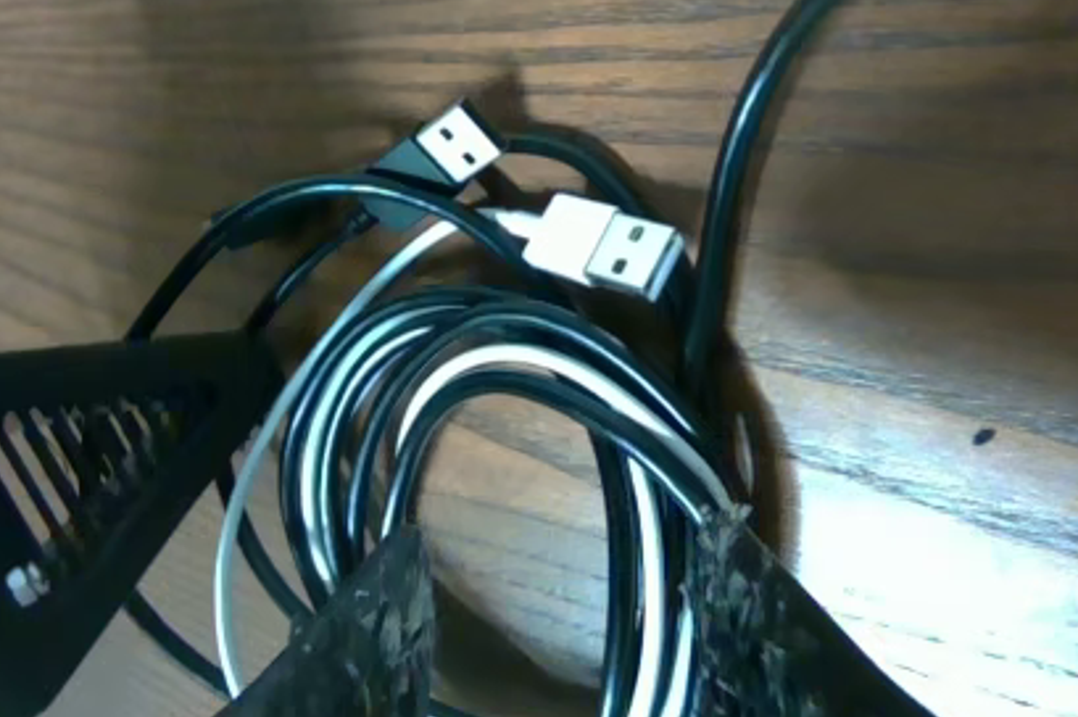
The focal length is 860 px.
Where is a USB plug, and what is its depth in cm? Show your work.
Position in the image: (596, 246)
Edge pixels: (586, 285), (612, 205)
Size in pixels = sqrt((612 - 586)^2 + (285 - 205)^2) = 84 px
True size: about 1.4 cm
Depth = focal length * true size / size in pixels = 860 * 1.4 / 84 = 14.3 cm
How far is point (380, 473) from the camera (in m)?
0.181
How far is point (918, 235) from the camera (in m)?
0.124
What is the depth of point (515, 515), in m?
0.169
